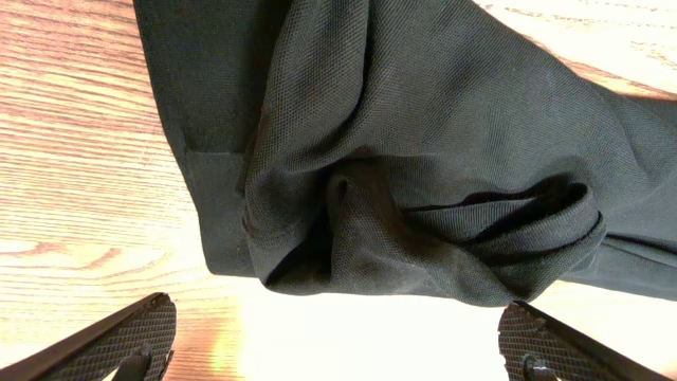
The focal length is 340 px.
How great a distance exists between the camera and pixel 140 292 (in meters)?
0.234

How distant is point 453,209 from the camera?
0.175 metres

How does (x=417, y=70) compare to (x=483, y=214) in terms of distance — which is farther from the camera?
(x=483, y=214)

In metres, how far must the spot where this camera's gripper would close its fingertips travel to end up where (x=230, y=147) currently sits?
0.103

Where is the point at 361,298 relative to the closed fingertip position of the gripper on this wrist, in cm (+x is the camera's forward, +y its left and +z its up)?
(16.0, -1.7, -4.6)

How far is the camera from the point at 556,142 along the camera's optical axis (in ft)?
0.529

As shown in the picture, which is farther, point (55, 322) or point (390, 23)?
point (55, 322)

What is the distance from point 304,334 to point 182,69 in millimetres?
221

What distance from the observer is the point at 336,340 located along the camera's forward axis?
290mm

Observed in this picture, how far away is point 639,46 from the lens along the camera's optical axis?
6.03 inches

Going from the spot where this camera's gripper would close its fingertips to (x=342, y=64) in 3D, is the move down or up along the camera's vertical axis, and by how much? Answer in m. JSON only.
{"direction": "up", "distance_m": 0.079}

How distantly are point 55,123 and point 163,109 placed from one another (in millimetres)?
52

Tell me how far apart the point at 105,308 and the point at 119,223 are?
89mm

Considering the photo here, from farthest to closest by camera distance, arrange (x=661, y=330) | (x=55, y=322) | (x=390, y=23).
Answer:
1. (x=661, y=330)
2. (x=55, y=322)
3. (x=390, y=23)

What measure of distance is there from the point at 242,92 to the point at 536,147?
0.138 meters

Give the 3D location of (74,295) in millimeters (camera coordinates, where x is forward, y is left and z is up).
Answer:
(232, 181, -71)

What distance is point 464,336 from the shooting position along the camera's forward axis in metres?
0.301

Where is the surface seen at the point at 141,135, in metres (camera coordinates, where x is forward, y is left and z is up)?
(0.164, 0.095, 0.027)

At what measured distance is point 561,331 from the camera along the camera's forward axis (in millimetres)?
72

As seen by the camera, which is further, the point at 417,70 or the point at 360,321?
the point at 360,321

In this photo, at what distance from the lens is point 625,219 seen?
0.206 metres

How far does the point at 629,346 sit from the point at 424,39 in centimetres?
38.7

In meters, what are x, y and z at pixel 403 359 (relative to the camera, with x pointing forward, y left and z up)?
(0.319, -0.060, -0.157)

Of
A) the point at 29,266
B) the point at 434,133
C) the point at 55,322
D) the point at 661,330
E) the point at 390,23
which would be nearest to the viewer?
the point at 390,23

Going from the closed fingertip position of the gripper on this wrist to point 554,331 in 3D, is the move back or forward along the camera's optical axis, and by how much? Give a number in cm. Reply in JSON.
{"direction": "back", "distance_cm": 2.2}

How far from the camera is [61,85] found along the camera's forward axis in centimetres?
14.7

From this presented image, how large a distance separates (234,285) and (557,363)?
20.5 cm
